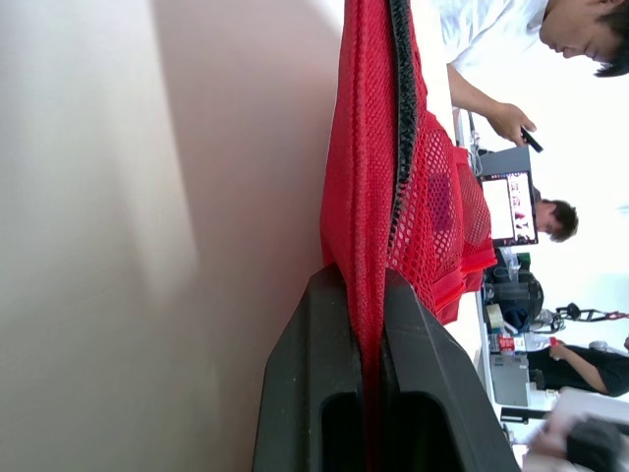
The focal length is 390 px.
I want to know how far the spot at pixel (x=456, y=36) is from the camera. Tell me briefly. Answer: Maybe 86.9 centimeters.
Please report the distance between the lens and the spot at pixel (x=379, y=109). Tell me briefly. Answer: About 7.7 centimeters from the camera.
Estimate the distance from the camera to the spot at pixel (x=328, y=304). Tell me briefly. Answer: Looks like 6.7 centimeters.
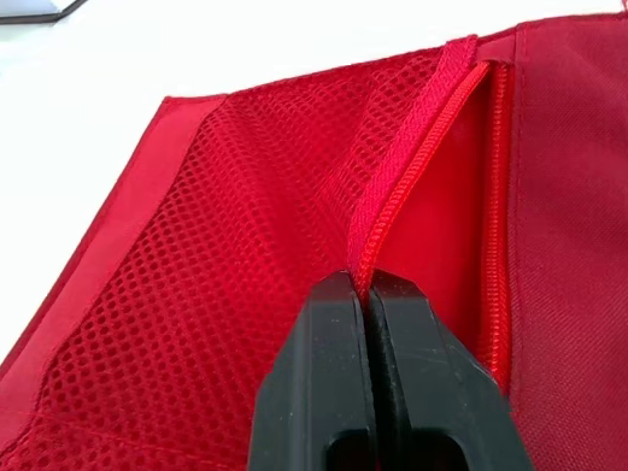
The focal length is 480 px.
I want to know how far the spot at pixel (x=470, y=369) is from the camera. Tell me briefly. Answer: Maybe 6.4 centimeters.
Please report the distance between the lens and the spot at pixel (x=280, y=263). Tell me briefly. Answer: About 13.1 centimeters from the camera.
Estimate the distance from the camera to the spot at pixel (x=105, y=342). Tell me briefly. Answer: Looks like 12.7 centimeters.
